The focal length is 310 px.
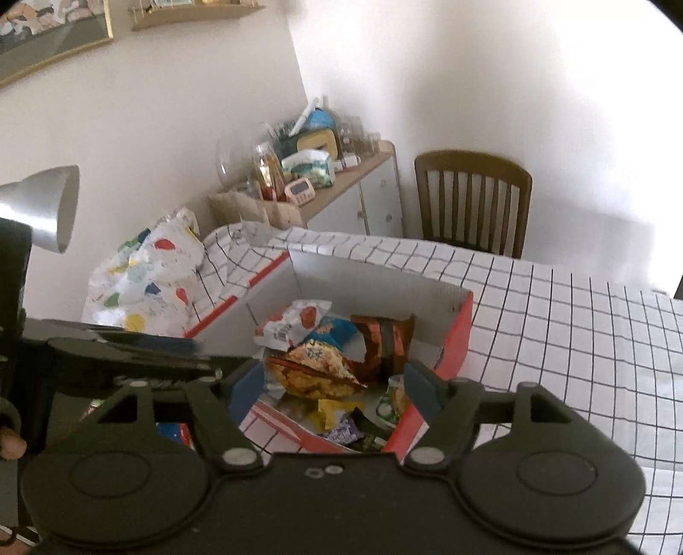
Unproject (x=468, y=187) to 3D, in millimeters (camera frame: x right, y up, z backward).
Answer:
(475, 367, -1023)

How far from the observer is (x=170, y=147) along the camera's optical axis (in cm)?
73.2

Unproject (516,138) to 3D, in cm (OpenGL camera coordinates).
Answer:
(60.3, 50.1, -84.3)

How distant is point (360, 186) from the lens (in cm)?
93.6

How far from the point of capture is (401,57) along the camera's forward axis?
2.821ft

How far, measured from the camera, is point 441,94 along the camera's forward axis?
88.5 cm

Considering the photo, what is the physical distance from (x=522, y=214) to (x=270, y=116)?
92.0 centimetres

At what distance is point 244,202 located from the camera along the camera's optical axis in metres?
0.686

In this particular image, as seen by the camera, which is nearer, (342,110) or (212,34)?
(212,34)

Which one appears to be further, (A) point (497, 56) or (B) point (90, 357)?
(A) point (497, 56)

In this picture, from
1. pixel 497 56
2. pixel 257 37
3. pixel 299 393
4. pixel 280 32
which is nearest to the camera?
pixel 299 393

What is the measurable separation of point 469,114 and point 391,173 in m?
0.370

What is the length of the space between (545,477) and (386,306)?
371 mm

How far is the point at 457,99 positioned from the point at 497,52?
0.230 m

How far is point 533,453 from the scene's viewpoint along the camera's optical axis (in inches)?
1.98

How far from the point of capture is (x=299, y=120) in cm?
100.9

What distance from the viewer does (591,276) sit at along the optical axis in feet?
1.381

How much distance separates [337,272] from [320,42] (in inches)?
41.34

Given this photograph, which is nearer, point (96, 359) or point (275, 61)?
point (96, 359)

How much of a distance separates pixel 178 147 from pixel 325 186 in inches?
17.38

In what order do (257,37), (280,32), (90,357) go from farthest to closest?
(280,32) > (257,37) > (90,357)

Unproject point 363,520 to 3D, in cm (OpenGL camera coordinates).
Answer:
(0.5, -3.6, -4.1)

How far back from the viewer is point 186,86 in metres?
0.706
